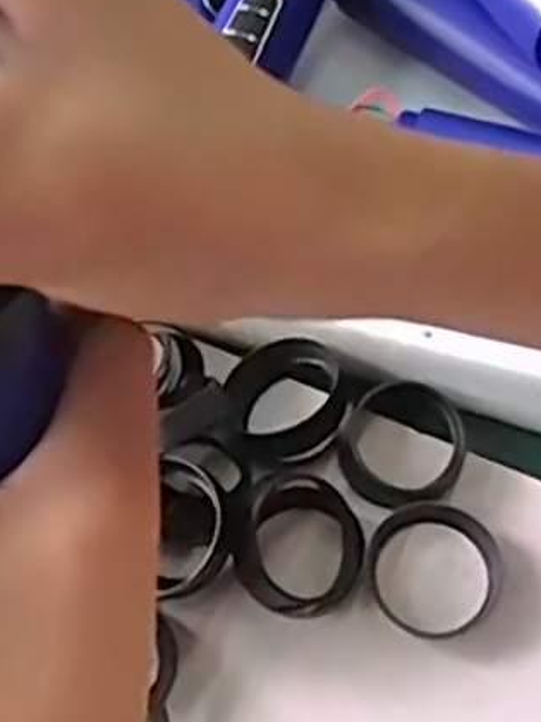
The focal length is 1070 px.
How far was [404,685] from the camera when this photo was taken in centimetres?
35.1

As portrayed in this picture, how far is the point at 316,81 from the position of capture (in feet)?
1.606

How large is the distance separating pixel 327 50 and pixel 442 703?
284 millimetres

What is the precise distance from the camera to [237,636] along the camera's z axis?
0.364 metres

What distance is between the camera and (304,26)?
48.2cm

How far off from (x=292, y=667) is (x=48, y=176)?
0.252 meters

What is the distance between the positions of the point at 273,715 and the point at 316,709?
1.4 cm

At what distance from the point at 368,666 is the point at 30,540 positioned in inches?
7.77

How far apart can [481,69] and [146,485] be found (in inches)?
11.50

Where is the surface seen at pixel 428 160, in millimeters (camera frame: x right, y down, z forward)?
(31, -39, 205)

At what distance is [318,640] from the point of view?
0.360 m

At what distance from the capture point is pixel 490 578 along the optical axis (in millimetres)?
364

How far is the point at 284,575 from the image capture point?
1.232 ft

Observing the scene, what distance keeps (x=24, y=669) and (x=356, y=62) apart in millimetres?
355

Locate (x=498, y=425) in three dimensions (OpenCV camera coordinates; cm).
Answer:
(8.2, 2.3, 38.7)

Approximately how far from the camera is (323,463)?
0.384 m

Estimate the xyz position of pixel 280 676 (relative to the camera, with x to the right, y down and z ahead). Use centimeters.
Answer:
(0.3, 10.1, 35.6)

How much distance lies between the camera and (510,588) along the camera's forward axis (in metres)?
0.363

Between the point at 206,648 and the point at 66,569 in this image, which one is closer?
the point at 66,569

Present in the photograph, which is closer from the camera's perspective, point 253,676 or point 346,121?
point 346,121
